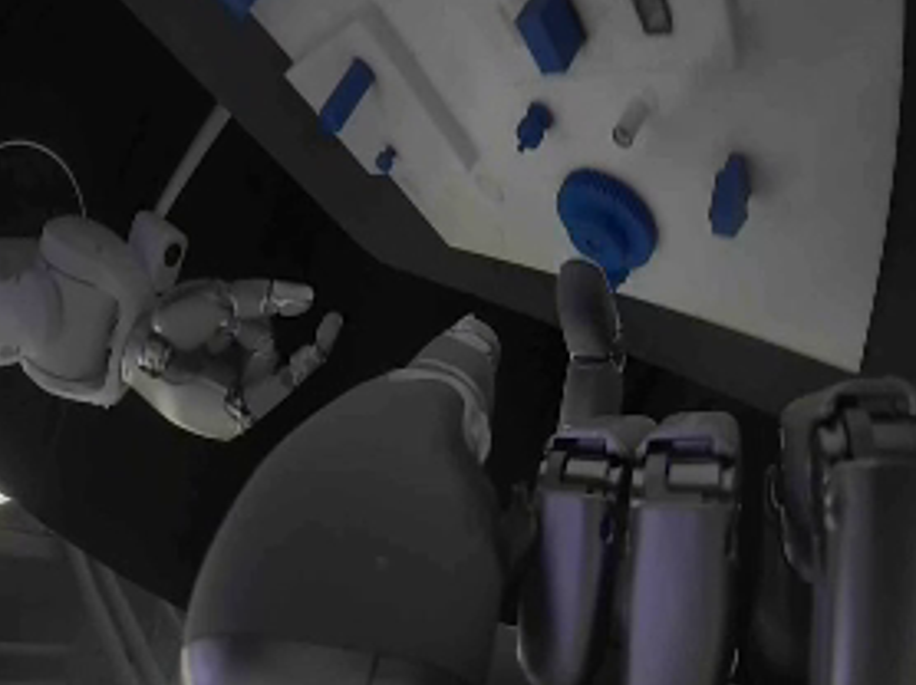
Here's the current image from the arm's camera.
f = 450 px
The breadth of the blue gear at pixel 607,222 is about 6.0 cm.
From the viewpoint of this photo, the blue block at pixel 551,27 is 14.1 cm away.
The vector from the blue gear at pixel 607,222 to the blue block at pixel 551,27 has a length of 10.9 cm.
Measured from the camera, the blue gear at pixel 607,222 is 23.7 cm away.
